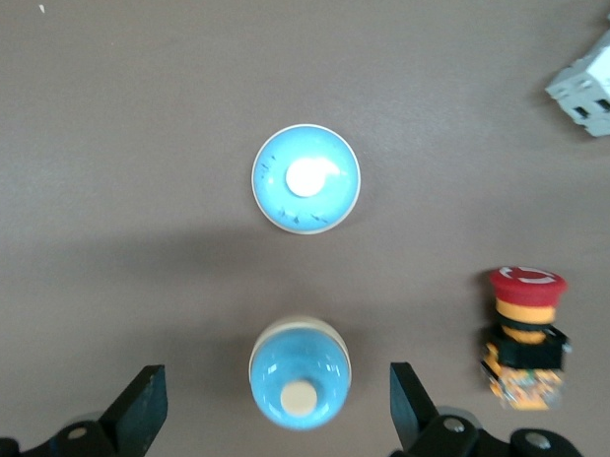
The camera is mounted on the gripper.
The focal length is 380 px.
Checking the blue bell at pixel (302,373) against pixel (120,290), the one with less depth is the blue bell at pixel (302,373).
